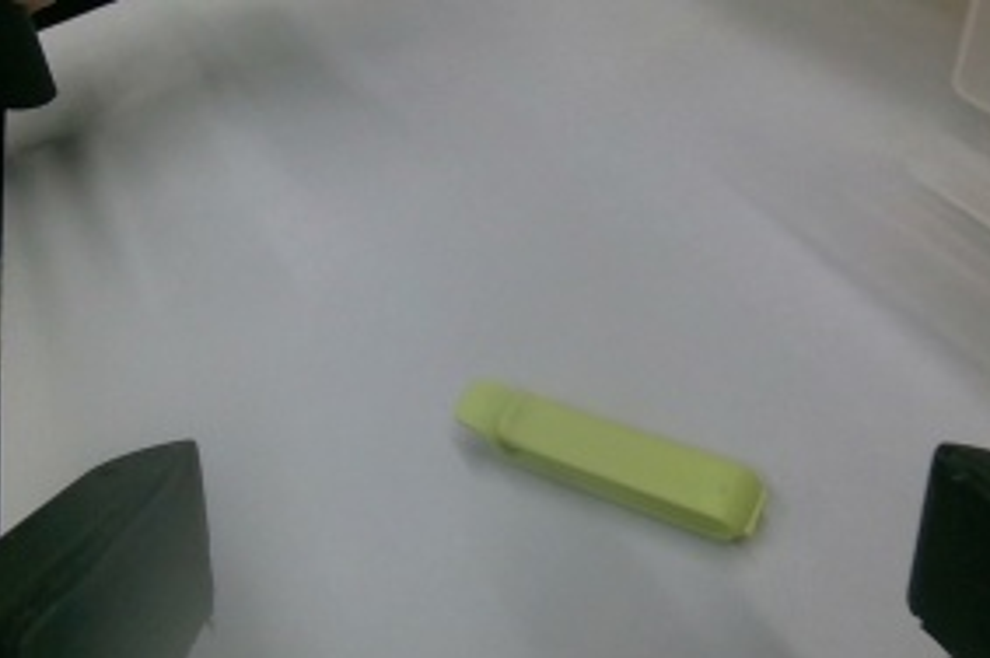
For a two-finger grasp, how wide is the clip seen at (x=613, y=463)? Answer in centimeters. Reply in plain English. The clip seen at (x=613, y=463) is roughly 1.5 centimeters across.
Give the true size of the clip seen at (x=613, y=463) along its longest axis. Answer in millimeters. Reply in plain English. At its longest, the clip seen at (x=613, y=463) measures roughly 68 millimeters.
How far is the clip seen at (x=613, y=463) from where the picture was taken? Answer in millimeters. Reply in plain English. The distance between the lens and the clip seen at (x=613, y=463) is 157 millimeters.
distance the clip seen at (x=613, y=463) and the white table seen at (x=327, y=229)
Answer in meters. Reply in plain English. From the clip seen at (x=613, y=463) to the white table seen at (x=327, y=229) it is 0.134 meters.
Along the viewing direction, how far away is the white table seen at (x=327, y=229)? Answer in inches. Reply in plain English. The depth of the white table seen at (x=327, y=229) is 9.5 inches.
